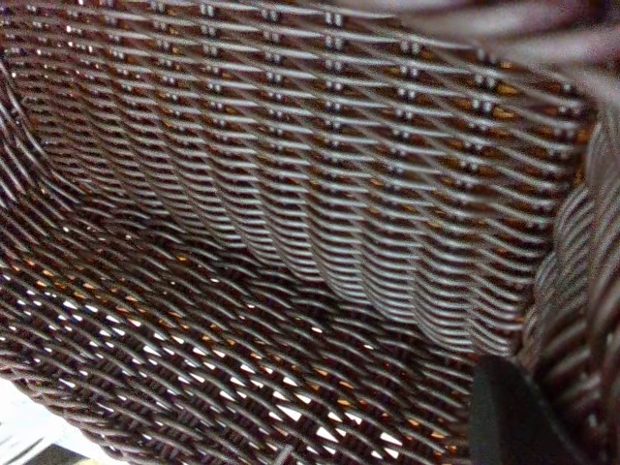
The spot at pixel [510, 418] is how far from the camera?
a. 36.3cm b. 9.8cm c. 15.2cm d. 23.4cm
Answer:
b.
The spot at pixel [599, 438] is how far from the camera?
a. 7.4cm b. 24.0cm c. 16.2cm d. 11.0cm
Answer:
d.
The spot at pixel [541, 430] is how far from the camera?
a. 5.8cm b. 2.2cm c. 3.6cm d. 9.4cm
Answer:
d.
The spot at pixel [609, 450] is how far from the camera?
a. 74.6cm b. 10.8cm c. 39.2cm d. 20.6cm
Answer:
b.
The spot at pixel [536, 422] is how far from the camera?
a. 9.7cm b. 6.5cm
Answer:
a.
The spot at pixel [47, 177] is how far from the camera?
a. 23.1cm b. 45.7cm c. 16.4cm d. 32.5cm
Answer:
d.
